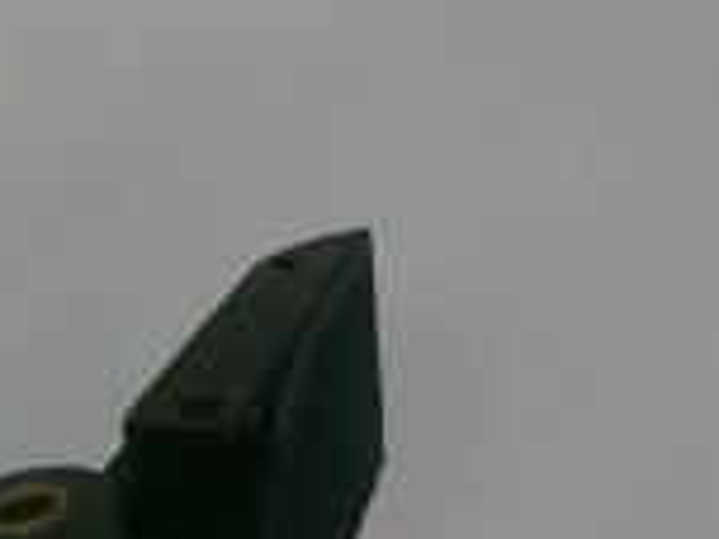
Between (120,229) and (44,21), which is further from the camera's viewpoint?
(44,21)

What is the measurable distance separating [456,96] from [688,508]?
0.403 ft

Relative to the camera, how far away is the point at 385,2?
0.29 meters

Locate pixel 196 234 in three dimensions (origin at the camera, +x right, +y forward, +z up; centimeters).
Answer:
(-3.5, 24.3, 0.8)

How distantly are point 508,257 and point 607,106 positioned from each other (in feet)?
0.20

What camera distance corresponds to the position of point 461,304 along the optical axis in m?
0.23

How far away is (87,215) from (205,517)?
18.0 cm

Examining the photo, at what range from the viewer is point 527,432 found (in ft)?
0.72

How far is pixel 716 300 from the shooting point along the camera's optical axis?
0.24 m

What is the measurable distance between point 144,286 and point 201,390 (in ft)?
0.53

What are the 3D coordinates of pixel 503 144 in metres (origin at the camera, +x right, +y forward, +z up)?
(0.038, 0.264, 0.032)

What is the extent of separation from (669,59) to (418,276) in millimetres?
108

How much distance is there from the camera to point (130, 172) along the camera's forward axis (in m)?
0.25

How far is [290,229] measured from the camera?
0.806 ft

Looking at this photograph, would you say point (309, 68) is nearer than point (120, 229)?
No

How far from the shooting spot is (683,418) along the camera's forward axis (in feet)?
0.73

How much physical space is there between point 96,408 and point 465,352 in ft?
0.25

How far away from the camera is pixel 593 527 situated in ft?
0.68

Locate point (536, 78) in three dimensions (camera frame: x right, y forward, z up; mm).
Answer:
(49, 278, 52)

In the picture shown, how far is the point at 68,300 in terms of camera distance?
23.2cm
